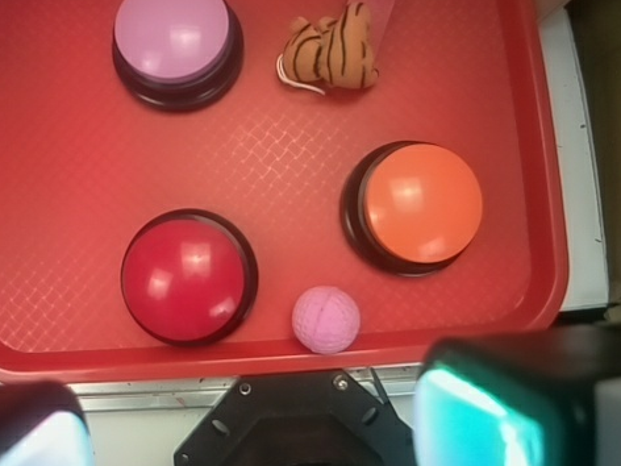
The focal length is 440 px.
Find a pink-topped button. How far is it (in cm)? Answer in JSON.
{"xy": [170, 29], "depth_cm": 25.8}
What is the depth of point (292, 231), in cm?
29.0
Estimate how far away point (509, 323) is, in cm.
28.5
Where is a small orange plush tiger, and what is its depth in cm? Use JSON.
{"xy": [330, 54], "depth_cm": 26.2}
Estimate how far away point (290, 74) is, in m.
0.282
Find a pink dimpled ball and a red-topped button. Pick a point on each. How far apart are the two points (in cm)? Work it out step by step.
Pink dimpled ball: pixel (328, 319), depth ~ 26.2 cm
Red-topped button: pixel (184, 277), depth ~ 24.9 cm
Offset across the image ~ 8.8 cm
Depth offset = 26.2 - 24.9 = 1.3 cm
Distance = sqrt(offset across the image**2 + depth offset**2) = sqrt(8.8**2 + 1.3**2) = 8.9 cm
